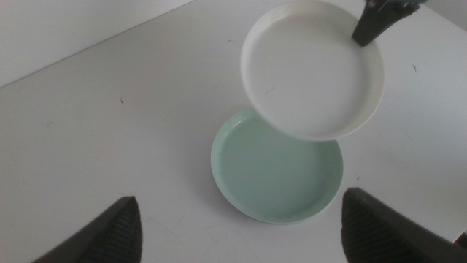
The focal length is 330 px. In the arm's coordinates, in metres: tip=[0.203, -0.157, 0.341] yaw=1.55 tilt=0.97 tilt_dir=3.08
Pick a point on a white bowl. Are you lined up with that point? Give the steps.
White bowl: at (310, 69)
Where the gripper would land if it went straight down: below the image
Offset right in the image: about 0.103 m
Offset up in the image: about 0.254 m
Image right, in the arm's axes = (cos(yaw), sin(yaw)) = (cos(1.55), sin(1.55)) = (0.021, 1.000)
Image up, in the arm's axes = (-sin(yaw), cos(yaw)) = (-1.000, 0.021)
Move = offset right * image right + offset up * image up = 0.103 * (0.021, 1.000) + 0.254 * (-1.000, 0.021) = (-0.252, 0.108) m
Target = tip + move = (0.203, -0.157) + (-0.252, 0.108) = (-0.049, -0.049) m
Length of the move = sqrt((-0.252)^2 + 0.108^2) = 0.274 m
Lined up (within 0.02 m)? 0.274 >= 0.02, so no
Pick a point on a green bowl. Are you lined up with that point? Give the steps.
Green bowl: at (273, 175)
Where the gripper would land if it went straight down: below the image
Offset right in the image: about 0.070 m
Offset up in the image: about 0.181 m
Image right, in the arm's axes = (cos(yaw), sin(yaw)) = (cos(1.55), sin(1.55)) = (0.021, 1.000)
Image up, in the arm's axes = (-sin(yaw), cos(yaw)) = (-1.000, 0.021)
Move = offset right * image right + offset up * image up = 0.070 * (0.021, 1.000) + 0.181 * (-1.000, 0.021) = (-0.180, 0.074) m
Target = tip + move = (0.203, -0.157) + (-0.180, 0.074) = (0.023, -0.083) m
Length of the move = sqrt((-0.180)^2 + 0.074^2) = 0.195 m
Lined up (within 0.02 m)? 0.195 >= 0.02, so no
